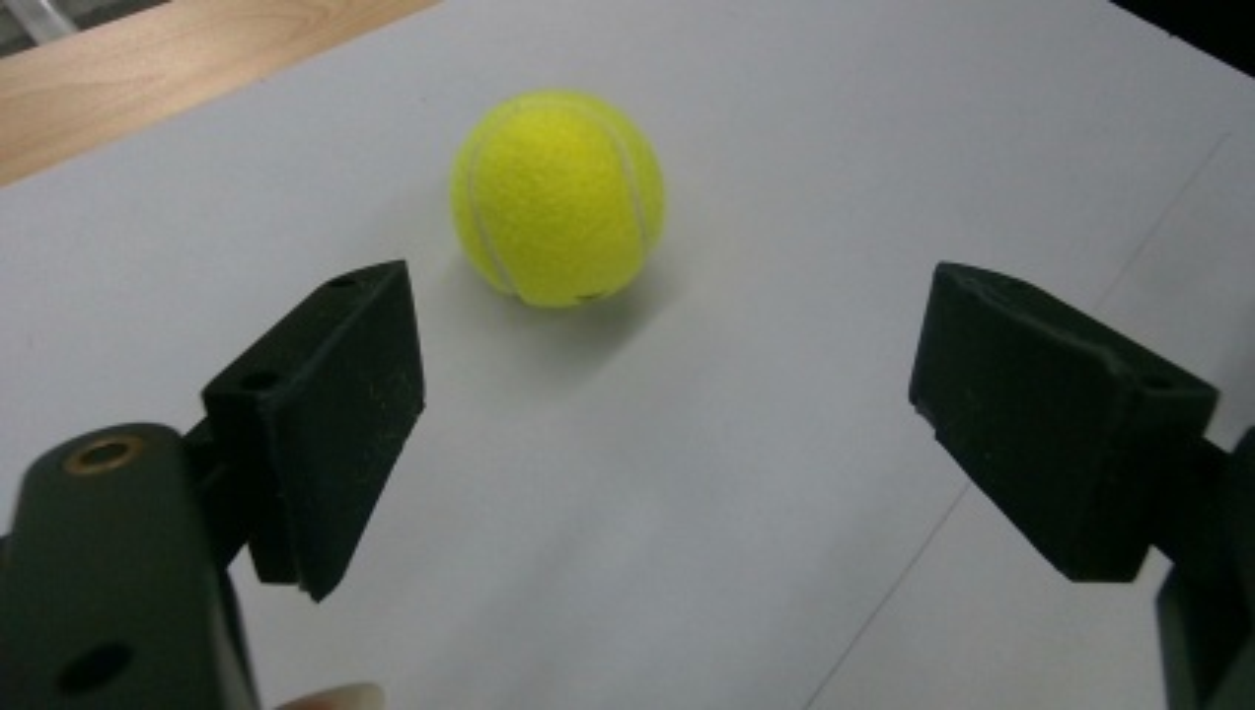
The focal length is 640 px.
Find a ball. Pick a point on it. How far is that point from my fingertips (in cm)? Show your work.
Where the fingertips would meet: at (655, 327), depth ≈ 10.8 cm
Ball: at (557, 196), depth ≈ 17.4 cm
Ahead = object depth − fingertip depth = 17.4 − 10.8 = 6.6 cm
Right of the fingertips ≈ -2.4 cm
Down from the fingertips ≈ -3.8 cm
Straight-line distance = √(ahead² + right² + down²) = √(6.6² + (-2.4)² + (-3.8)²) = 8.0 cm
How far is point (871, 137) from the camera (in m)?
0.288
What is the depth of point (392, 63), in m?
0.278
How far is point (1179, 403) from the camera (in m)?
0.066
